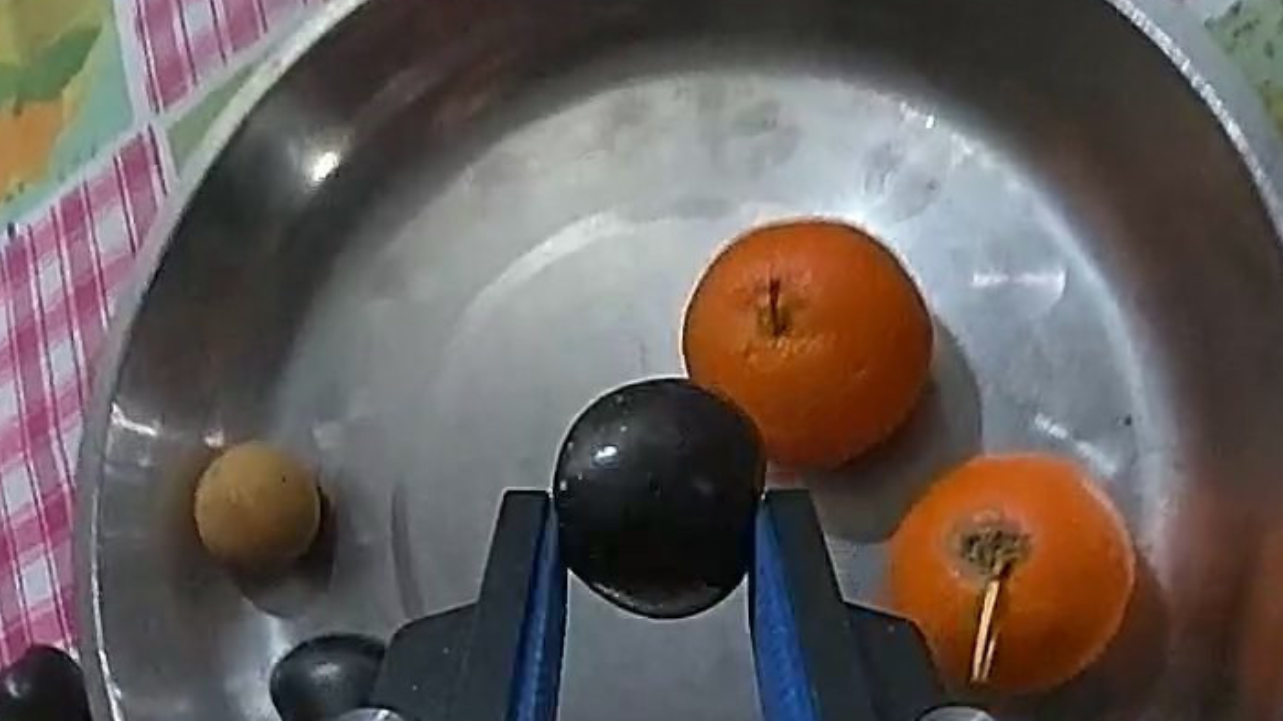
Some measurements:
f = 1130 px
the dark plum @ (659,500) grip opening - 22 mm
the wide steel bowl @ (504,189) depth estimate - 230 mm
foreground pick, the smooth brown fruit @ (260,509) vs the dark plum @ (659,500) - the dark plum
